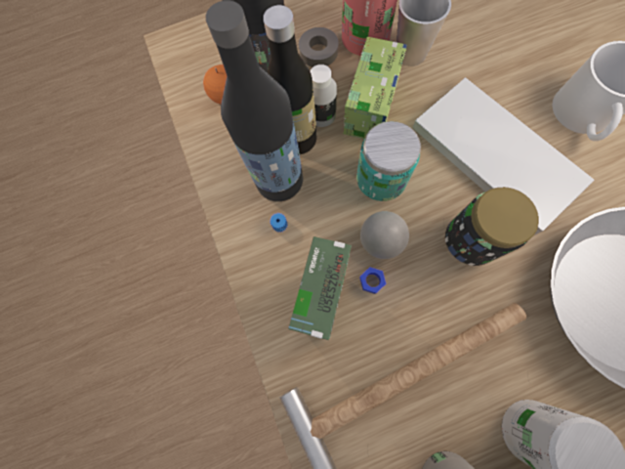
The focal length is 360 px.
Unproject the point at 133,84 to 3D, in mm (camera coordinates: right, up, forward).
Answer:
(-812, 679, 1618)

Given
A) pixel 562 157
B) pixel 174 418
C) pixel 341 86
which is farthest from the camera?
pixel 174 418

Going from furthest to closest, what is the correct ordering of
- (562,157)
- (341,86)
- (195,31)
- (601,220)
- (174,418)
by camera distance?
1. (174,418)
2. (195,31)
3. (341,86)
4. (562,157)
5. (601,220)

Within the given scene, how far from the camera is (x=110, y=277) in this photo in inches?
54.17

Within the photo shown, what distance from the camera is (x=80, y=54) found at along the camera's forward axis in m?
1.681

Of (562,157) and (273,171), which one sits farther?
(562,157)

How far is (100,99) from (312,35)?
1.400 metres

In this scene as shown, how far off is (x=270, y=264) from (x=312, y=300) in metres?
0.212

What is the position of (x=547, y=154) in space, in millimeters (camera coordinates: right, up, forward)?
(348, 118, 530)

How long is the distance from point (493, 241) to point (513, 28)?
0.444 meters

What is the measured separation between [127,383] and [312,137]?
3.890 feet

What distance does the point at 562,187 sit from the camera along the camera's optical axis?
515mm

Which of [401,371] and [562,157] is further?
[562,157]

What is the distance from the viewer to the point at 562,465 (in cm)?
34.7

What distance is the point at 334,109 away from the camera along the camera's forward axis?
0.561 metres

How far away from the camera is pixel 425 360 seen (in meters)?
0.460

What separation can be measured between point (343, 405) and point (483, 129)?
44.8cm

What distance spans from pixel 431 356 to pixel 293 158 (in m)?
0.311

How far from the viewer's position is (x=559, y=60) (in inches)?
23.57

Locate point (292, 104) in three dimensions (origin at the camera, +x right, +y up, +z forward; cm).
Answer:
(-2.5, 16.4, 45.0)

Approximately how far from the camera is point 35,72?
1.664m

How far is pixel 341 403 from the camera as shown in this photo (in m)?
0.459
